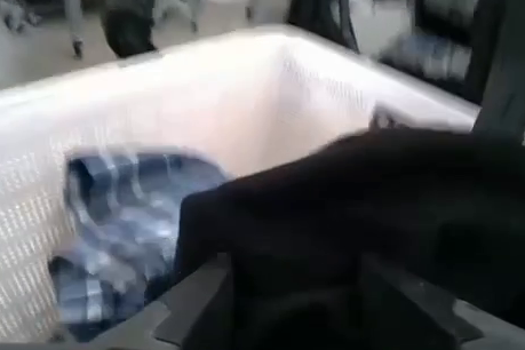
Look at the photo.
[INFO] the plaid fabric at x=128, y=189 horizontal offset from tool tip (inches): left: 3.2
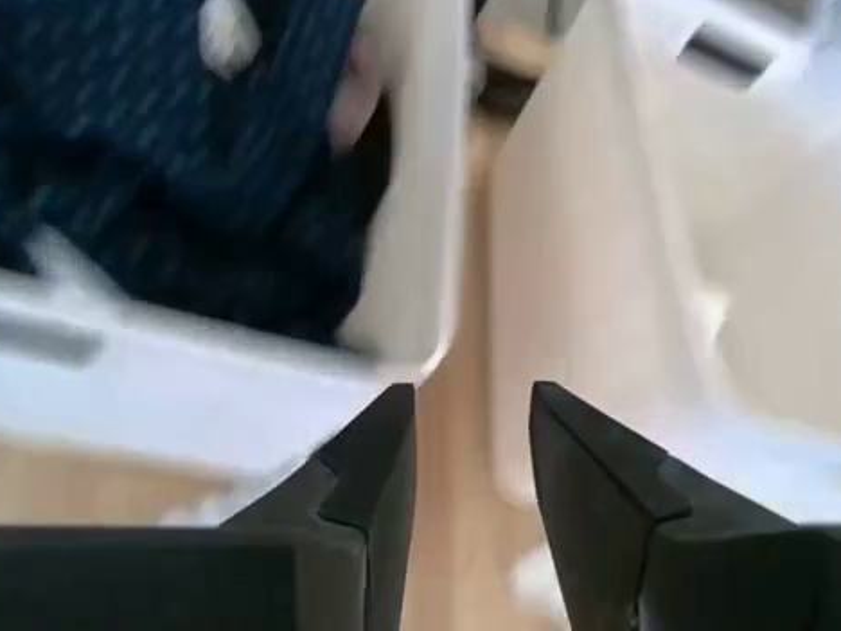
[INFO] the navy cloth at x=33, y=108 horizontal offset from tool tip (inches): left: 6.1
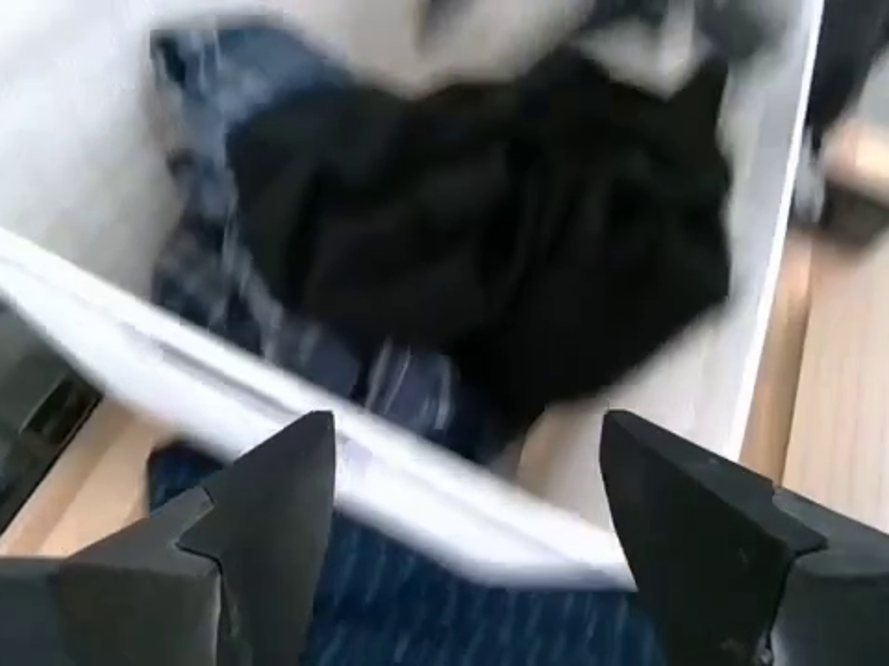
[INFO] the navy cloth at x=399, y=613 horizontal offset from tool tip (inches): left: 0.6
